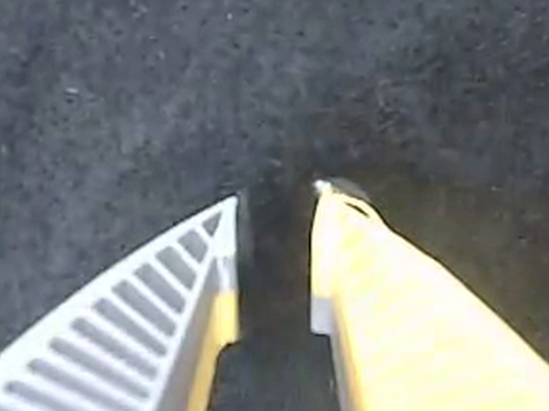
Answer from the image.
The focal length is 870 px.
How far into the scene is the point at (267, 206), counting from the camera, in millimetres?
About 132 mm.

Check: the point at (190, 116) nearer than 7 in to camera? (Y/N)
Y.

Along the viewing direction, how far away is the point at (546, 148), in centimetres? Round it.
About 13 cm.

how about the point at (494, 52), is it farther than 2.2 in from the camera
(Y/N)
Y.

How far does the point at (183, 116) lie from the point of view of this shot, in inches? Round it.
About 5 in.

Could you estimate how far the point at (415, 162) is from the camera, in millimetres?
About 130 mm.

